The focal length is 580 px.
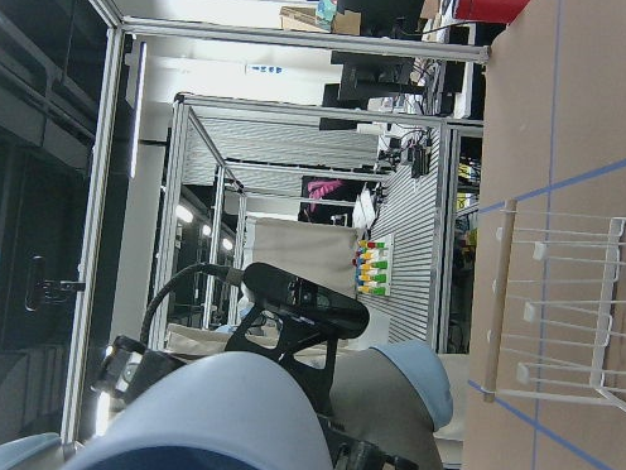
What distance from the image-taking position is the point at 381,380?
46.3 cm

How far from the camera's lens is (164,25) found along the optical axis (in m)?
1.422

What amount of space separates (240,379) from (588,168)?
2.829 feet

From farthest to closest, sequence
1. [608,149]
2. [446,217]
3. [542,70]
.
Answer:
1. [446,217]
2. [542,70]
3. [608,149]

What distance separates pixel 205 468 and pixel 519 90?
118.8 centimetres

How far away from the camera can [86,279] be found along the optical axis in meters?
1.356

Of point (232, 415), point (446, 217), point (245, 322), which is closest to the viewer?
point (232, 415)

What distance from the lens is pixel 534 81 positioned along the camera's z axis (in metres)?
1.134

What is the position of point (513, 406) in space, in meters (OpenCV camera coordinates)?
(0.370, 0.317, 1.102)

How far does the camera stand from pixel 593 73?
2.944 feet

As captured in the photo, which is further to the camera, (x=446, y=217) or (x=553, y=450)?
(x=446, y=217)

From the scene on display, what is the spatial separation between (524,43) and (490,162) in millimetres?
278

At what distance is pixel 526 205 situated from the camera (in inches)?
44.01

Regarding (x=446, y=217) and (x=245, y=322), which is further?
(x=446, y=217)

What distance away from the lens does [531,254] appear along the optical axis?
107.8 centimetres

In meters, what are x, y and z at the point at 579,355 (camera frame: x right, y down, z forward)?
(0.385, 0.174, 0.862)

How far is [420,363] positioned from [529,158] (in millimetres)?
773

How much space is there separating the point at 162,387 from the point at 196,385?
0.011 metres

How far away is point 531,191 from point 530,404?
0.384 metres

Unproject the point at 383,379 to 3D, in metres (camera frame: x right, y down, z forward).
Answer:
(0.055, 0.114, 0.464)

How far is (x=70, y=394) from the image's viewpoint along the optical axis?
134.6cm

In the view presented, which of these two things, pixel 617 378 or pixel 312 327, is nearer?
pixel 312 327

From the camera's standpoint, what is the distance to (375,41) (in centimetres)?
144.1
